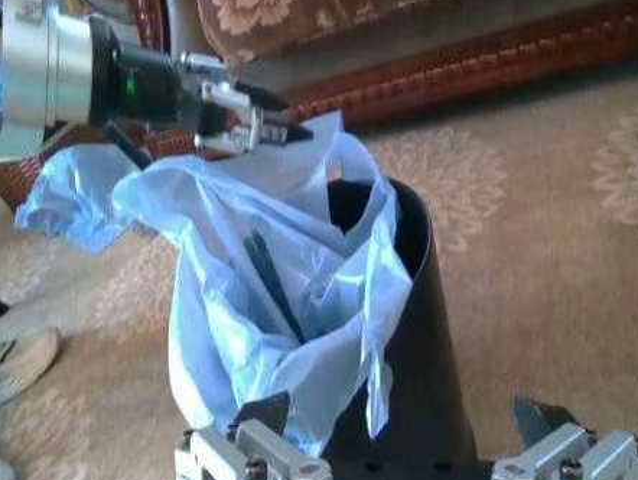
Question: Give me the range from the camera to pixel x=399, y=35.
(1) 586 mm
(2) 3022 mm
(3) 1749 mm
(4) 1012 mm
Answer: 4

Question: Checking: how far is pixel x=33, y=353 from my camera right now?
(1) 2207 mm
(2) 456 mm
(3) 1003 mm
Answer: 3

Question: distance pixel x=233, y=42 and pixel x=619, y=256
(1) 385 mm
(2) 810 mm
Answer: 2

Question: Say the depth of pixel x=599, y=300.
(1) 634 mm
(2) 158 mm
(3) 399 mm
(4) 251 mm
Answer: 1

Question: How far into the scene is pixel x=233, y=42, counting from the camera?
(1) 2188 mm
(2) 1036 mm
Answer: 2

